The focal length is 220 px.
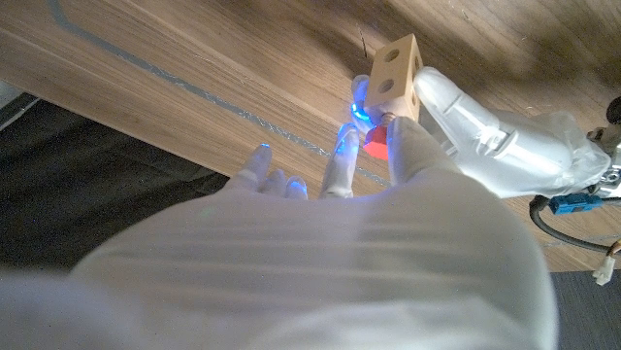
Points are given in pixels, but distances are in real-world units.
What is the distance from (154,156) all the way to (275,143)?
33.0cm

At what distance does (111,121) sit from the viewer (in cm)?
47.8

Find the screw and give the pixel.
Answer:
(376,144)

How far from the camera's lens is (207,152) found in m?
0.498

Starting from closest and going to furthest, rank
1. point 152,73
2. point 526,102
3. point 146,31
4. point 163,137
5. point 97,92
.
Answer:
point 526,102 < point 146,31 < point 152,73 < point 97,92 < point 163,137

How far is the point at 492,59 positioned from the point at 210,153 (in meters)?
0.512

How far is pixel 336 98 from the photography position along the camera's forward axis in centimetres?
30.8

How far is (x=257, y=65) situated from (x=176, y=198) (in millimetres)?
390

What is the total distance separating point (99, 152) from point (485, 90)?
0.728 meters

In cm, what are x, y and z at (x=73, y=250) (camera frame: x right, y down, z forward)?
(-47.1, 12.2, 42.0)

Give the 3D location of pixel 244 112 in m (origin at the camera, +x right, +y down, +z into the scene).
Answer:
(-0.121, -0.111, 0.369)

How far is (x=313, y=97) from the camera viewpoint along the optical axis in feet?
1.032

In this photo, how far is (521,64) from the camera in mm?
227

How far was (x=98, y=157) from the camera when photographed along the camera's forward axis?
483mm

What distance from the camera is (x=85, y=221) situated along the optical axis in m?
0.442

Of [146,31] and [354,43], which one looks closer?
[354,43]

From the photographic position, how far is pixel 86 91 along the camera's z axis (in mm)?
414

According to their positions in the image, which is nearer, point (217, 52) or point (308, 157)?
point (217, 52)
